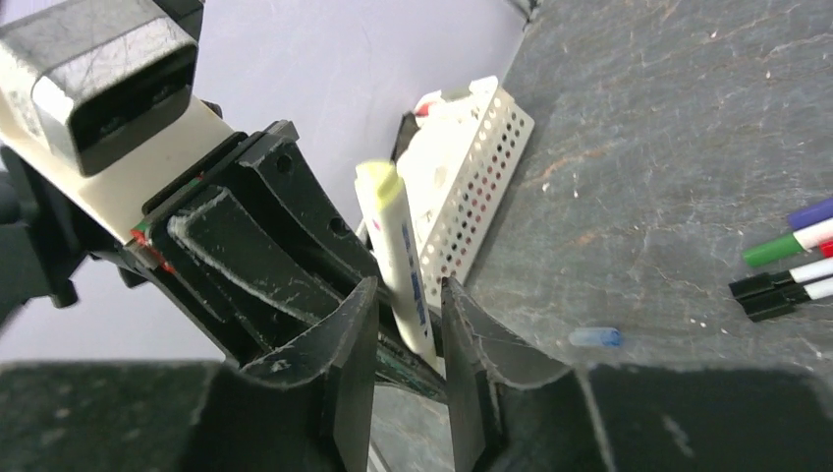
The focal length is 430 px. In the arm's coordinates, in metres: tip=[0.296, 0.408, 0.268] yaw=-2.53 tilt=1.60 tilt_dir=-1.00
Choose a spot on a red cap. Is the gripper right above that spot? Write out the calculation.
Red cap: pixel (825, 246)
Where the gripper would land: (409, 285)
Gap right in the image ≈ 0.103 m
Gap up in the image ≈ 0.081 m
Image right, in the arm's axes = (cos(yaw), sin(yaw)) = (cos(-2.53), sin(-2.53)) = (-0.819, -0.574)
Image up, in the arm's axes = (-sin(yaw), cos(yaw)) = (0.574, -0.819)
Move = gap right × image right + gap up × image up = 0.103 × (-0.819, -0.574) + 0.081 × (0.574, -0.819) = (-0.038, -0.125) m
Goal = tip + move = (0.296, 0.408) + (-0.038, -0.125) = (0.258, 0.283) m
Distance to move = √((-0.038)² + (-0.125)²) = 0.131 m
Lined up (within 0.02 m)? 0.131 ≥ 0.02, so no
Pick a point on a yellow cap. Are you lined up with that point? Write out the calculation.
Yellow cap: pixel (386, 192)
Where the gripper would land: (409, 285)
Gap right in the image ≈ 0.033 m (as if seen from straight overhead; perspective puts the point's pixel left of the landing spot)
Gap up in the image ≈ -0.005 m (as if seen from straight overhead; perspective puts the point's pixel above the landing spot)
Image right, in the arm's axes = (cos(yaw), sin(yaw)) = (cos(-2.53), sin(-2.53)) = (-0.819, -0.574)
Image up, in the arm's axes = (-sin(yaw), cos(yaw)) = (0.574, -0.819)
Move = gap right × image right + gap up × image up = 0.033 × (-0.819, -0.574) + (-0.005) × (0.574, -0.819) = (-0.030, -0.015) m
Goal = tip + move = (0.296, 0.408) + (-0.030, -0.015) = (0.266, 0.393) m
Distance to move = √((-0.030)² + (-0.015)²) = 0.034 m
Lined up (within 0.02 m)? 0.034 ≥ 0.02, so no
